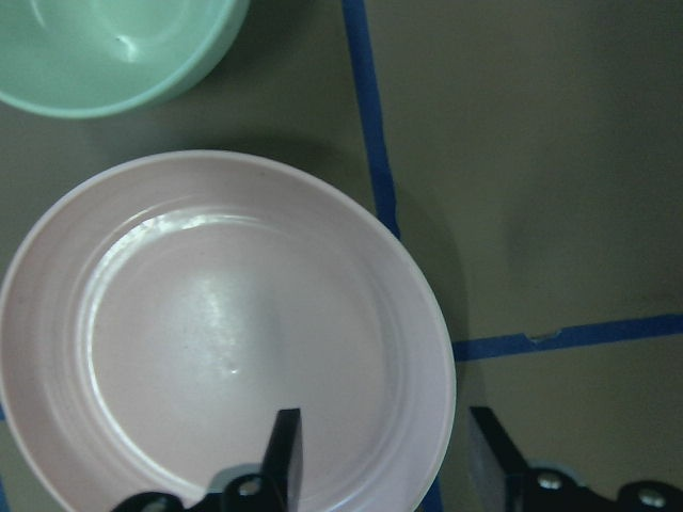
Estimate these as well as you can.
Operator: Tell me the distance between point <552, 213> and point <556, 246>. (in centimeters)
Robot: approximately 1.5 centimeters
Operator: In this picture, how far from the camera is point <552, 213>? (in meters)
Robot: approximately 0.217 meters
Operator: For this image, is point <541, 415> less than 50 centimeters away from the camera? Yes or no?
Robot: yes
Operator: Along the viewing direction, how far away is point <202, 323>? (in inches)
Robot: approximately 9.3 inches
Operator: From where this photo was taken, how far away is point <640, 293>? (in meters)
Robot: approximately 0.220 meters
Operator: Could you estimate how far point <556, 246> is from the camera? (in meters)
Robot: approximately 0.219 meters
